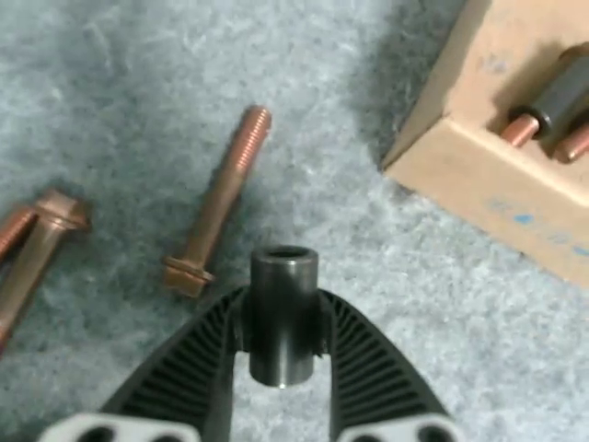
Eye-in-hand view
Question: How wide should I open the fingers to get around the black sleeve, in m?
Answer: 0.021 metres

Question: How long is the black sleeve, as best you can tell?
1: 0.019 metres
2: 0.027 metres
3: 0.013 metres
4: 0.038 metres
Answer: 4

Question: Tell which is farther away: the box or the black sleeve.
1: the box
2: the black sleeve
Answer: 1

